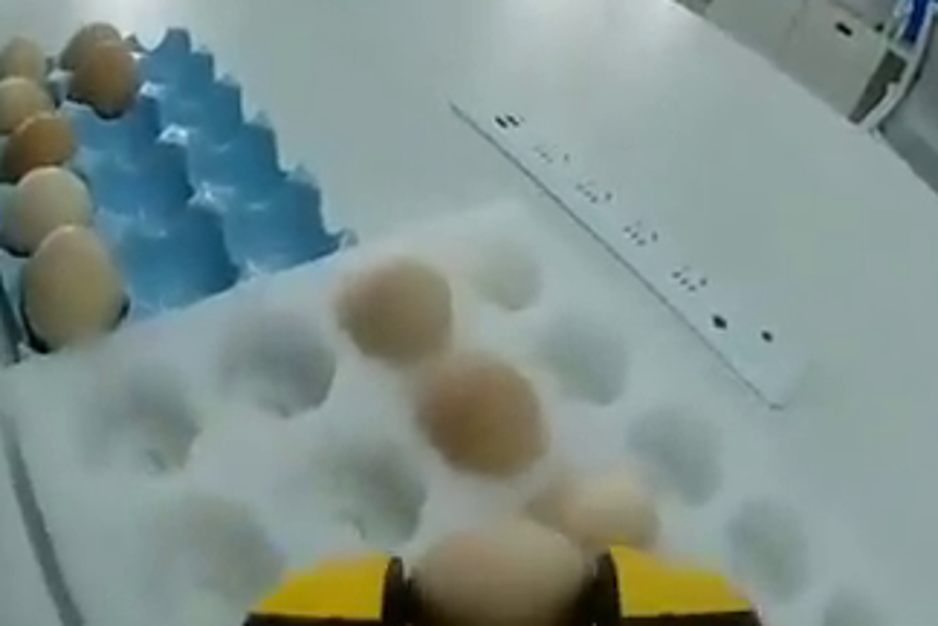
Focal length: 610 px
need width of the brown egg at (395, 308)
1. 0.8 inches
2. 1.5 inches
2. 1.5 inches
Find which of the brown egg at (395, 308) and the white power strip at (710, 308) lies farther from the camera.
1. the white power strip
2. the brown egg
1. the white power strip
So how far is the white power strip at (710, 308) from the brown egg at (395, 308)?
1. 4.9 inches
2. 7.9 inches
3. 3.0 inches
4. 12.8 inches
2. 7.9 inches
